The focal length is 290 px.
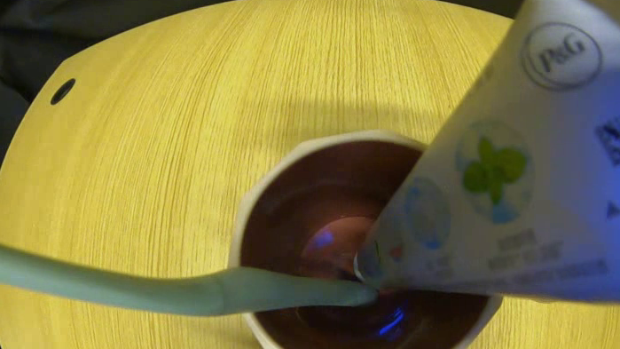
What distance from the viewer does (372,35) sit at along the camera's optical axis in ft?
0.86

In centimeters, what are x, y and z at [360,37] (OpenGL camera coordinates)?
(4.5, 16.4, -26.1)

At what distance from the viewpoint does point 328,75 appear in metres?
0.25

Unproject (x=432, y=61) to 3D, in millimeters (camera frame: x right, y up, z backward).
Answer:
(114, 134, -246)

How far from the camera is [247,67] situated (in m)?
0.26

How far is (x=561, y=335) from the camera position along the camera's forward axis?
131 millimetres

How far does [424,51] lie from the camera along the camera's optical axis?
0.25 m

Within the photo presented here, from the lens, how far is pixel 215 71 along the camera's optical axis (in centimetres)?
26.5

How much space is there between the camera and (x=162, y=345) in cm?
16.8

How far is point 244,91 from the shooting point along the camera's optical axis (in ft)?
0.82

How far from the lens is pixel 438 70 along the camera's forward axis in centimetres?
24.2

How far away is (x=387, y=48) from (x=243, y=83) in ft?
0.47

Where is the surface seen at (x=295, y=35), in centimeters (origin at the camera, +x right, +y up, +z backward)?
(-2.0, 16.9, -26.9)
